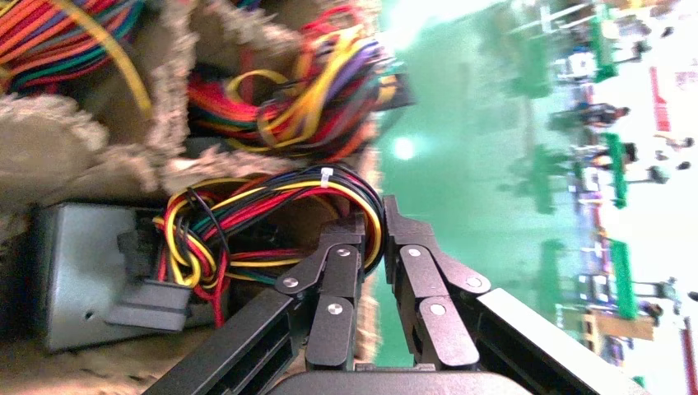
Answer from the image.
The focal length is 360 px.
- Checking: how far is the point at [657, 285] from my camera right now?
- approx. 172.6 in
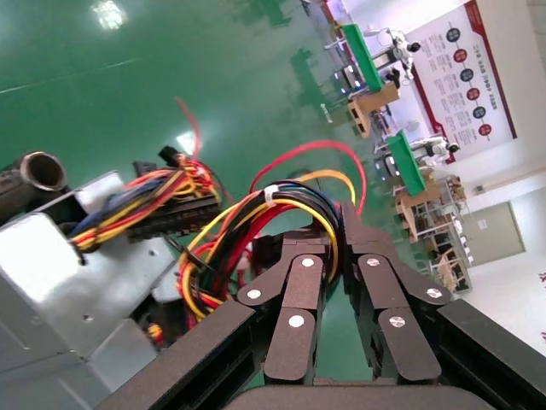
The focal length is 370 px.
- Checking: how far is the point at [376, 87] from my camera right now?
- approx. 196.1 in
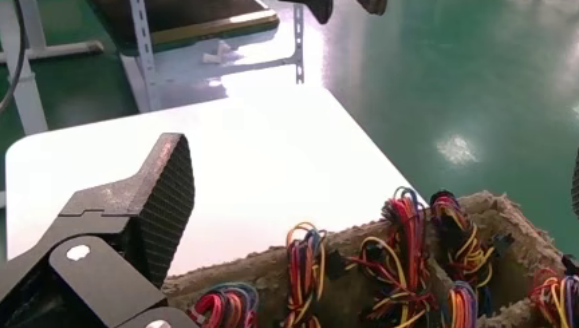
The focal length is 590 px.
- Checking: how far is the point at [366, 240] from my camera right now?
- approx. 18.5 in
